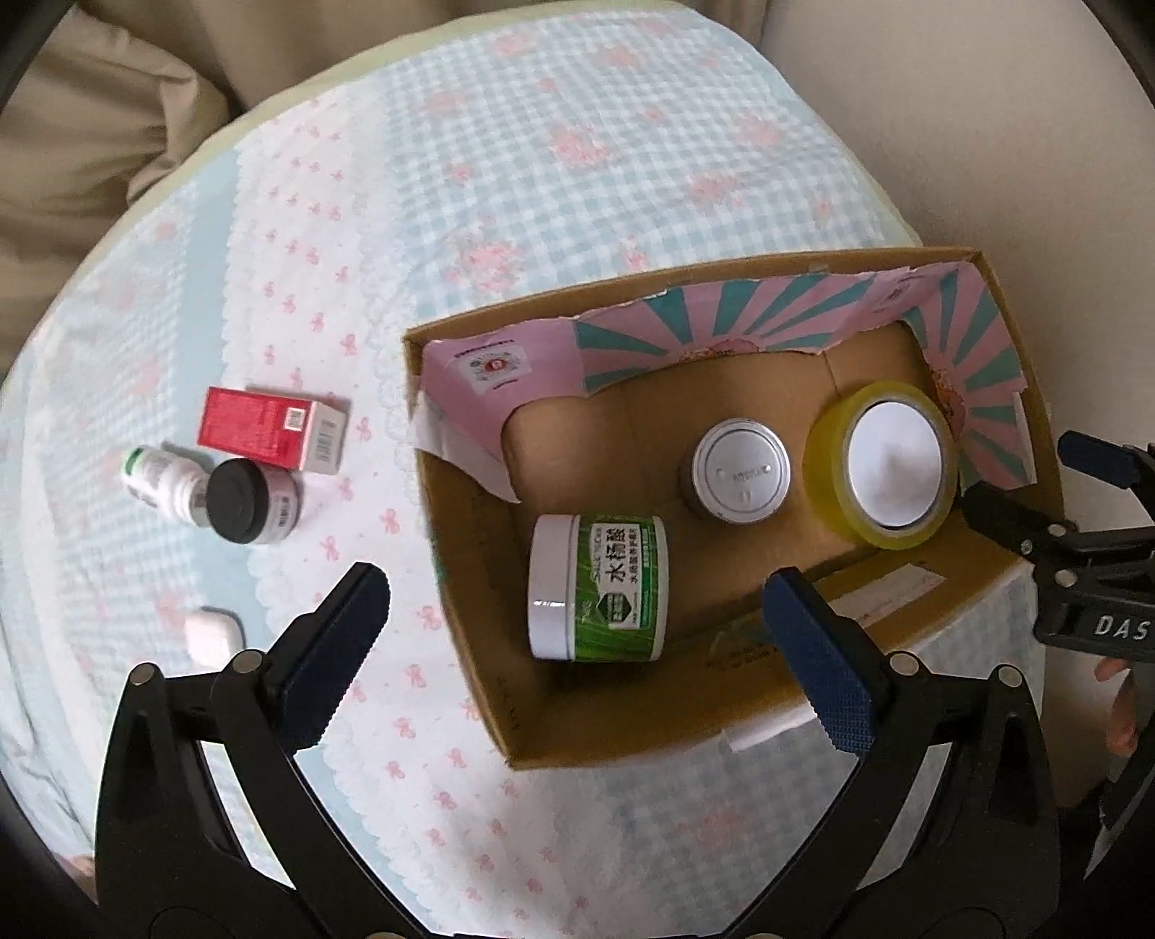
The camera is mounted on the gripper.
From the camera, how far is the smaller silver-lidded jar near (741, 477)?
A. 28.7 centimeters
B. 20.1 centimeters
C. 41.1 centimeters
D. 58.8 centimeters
B. 20.1 centimeters
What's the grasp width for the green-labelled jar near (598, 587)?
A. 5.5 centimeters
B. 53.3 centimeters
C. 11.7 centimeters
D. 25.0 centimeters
A. 5.5 centimeters
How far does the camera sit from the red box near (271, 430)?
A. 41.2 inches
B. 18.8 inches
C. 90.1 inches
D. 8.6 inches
D. 8.6 inches
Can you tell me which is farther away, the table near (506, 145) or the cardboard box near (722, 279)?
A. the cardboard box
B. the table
B. the table
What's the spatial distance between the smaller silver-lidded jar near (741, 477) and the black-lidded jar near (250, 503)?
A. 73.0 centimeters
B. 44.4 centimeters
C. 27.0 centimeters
C. 27.0 centimeters
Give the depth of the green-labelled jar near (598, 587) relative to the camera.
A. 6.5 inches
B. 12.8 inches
A. 6.5 inches
